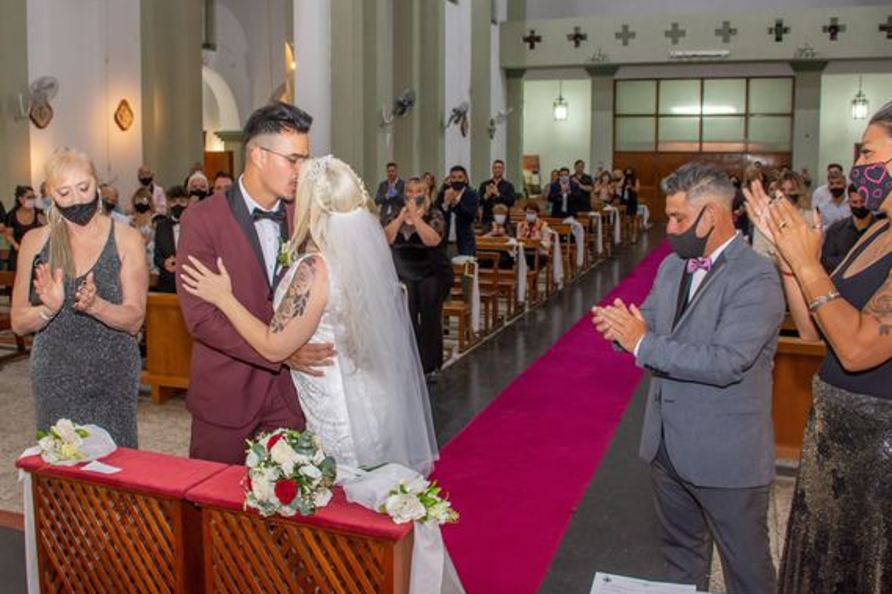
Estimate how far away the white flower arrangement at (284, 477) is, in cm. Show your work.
Edge pixels: (245, 473), (336, 473)
Actual span ≈ 25.4 cm
Span in the image = 336 - 245 = 91 px
Focal length ≈ 950 px
Distance = focal length · actual span / span in the image = 950 · 25.4 / 91 = 265.2 cm
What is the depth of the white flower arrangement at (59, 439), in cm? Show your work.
Edge pixels: (36, 442), (84, 442)
Actual span ≈ 15.6 cm
Span in the image = 84 - 36 = 48 px
Distance = focal length · actual span / span in the image = 950 · 15.6 / 48 = 308.8 cm
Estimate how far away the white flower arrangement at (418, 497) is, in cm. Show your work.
Edge pixels: (379, 509), (458, 512)
Actual span ≈ 22.0 cm
Span in the image = √((458 - 379)² + (512 - 509)²) = 79 px
Distance = focal length · actual span / span in the image = 950 · 22.0 / 79 = 264.6 cm
